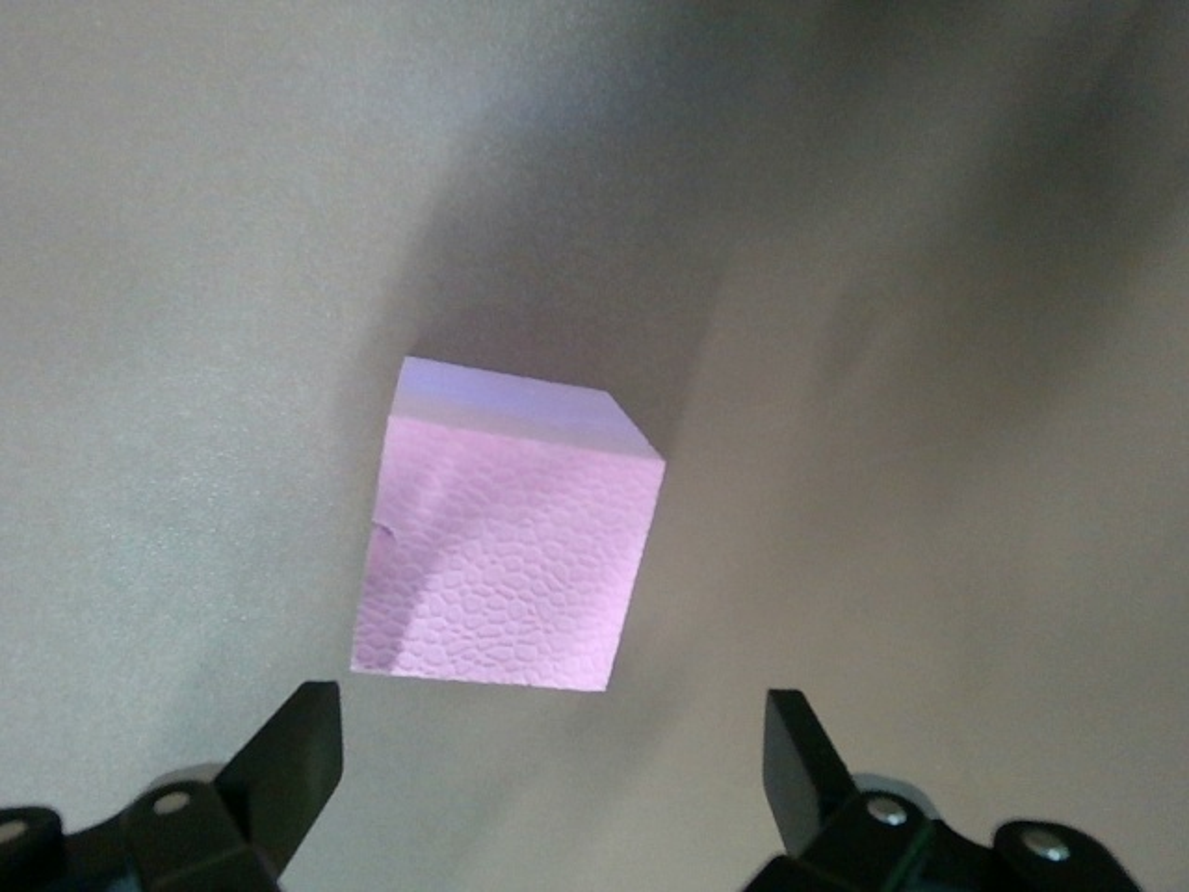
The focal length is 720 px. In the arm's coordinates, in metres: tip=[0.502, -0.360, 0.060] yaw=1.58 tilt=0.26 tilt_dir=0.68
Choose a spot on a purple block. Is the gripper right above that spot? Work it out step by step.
Purple block: at (517, 482)
Going straight down, the gripper lands at: (531, 589)
Offset right in the image ≈ -0.004 m
Offset up in the image ≈ 0.058 m
Image right, in the arm's axes = (cos(yaw), sin(yaw)) = (cos(1.58), sin(1.58)) = (-0.009, 1.000)
Image up, in the arm's axes = (-sin(yaw), cos(yaw)) = (-1.000, -0.009)
Move = offset right × image right + offset up × image up = -0.004 × (-0.009, 1.000) + 0.058 × (-1.000, -0.009) = (-0.058, -0.005) m
Target = tip + move = (0.502, -0.360) + (-0.058, -0.005) = (0.444, -0.365) m
Length of the move = √((-0.058)² + (-0.005)²) = 0.058 m
Lined up (within 0.02 m)? 0.058 ≥ 0.02, so no
